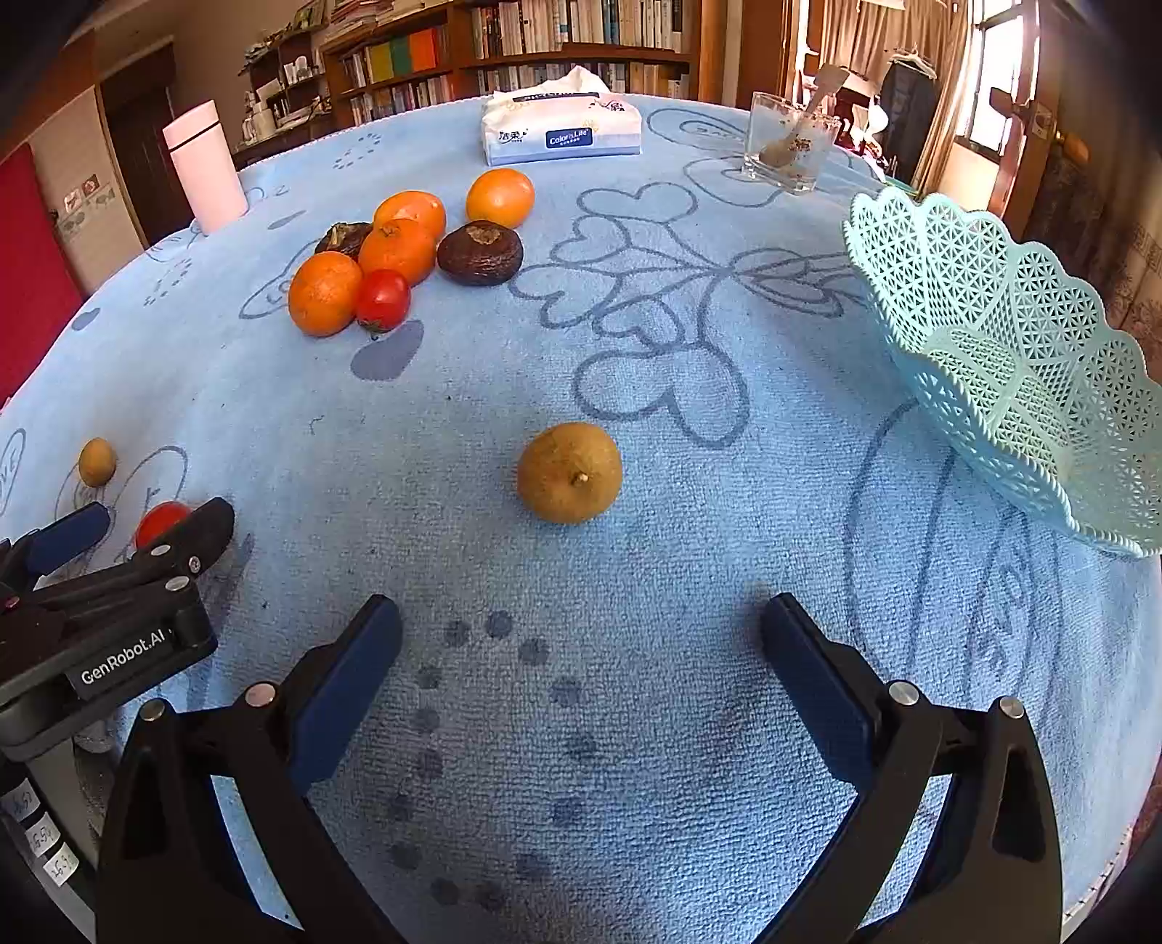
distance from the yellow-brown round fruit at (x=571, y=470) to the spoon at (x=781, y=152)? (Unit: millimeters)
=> That's roughly 325 millimeters.
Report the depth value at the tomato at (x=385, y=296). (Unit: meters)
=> 0.163 meters, roughly.
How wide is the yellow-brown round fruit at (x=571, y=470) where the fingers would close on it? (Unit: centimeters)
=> I'd put it at 2.7 centimeters.
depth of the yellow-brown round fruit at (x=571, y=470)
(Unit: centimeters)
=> Roughly 10.7 centimeters.
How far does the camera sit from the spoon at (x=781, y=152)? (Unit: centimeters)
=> Roughly 24.8 centimeters from the viewpoint.
